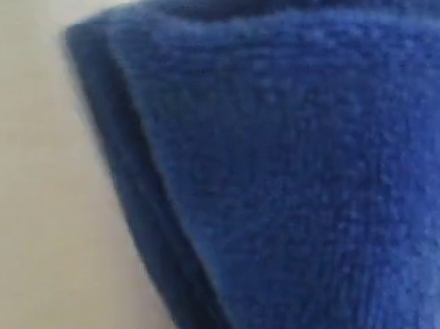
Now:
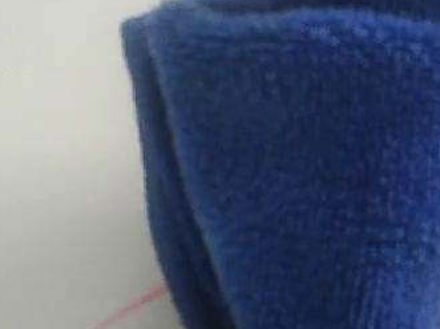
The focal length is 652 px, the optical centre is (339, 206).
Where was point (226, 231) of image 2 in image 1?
moved
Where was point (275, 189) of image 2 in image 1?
moved
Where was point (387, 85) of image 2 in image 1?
moved
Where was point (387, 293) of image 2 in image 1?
moved
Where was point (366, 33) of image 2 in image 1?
moved
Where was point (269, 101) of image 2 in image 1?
moved
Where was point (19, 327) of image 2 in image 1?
out of view
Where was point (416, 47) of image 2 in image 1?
moved
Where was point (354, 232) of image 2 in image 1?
moved
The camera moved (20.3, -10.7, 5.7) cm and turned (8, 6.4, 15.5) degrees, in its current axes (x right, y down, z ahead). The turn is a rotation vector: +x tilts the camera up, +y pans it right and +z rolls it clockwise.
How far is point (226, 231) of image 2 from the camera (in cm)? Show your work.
Same point in image 1: it moved, so can't triangulate
Depth by eye ≈ 8.8 cm
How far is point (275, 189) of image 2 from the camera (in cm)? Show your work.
Same point in image 1: it moved, so can't triangulate
Depth by eye ≈ 8.4 cm
